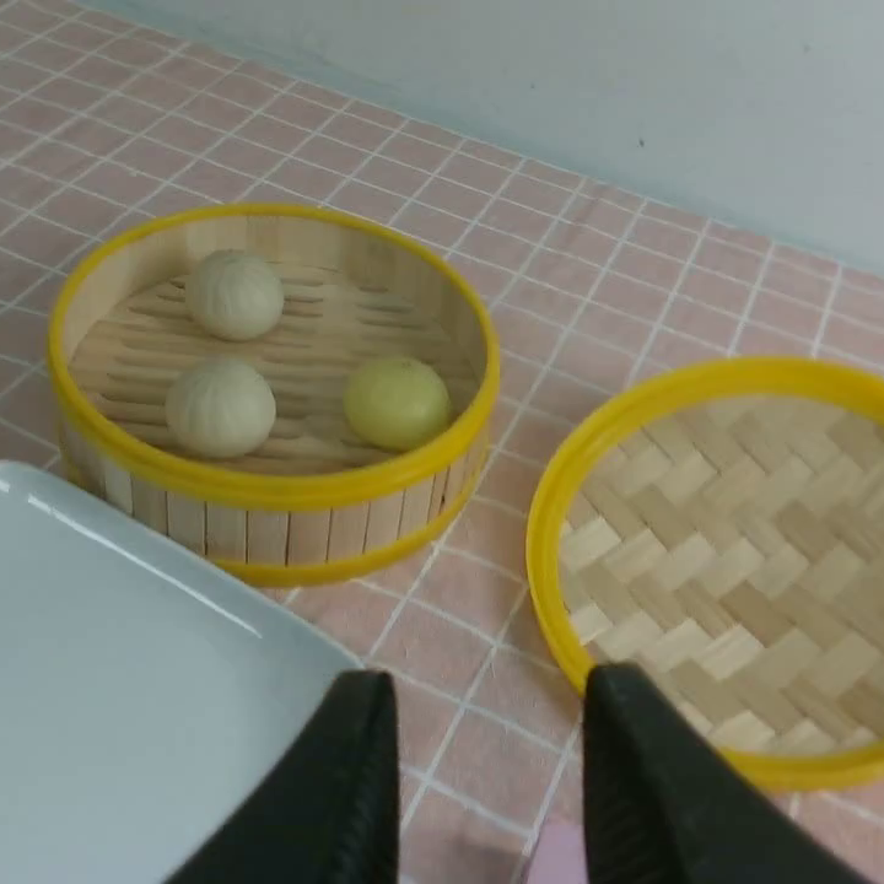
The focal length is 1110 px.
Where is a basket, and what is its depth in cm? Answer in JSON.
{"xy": [303, 513], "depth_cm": 50.7}
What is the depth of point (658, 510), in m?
0.57
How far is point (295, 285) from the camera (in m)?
0.67
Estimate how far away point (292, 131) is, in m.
0.87
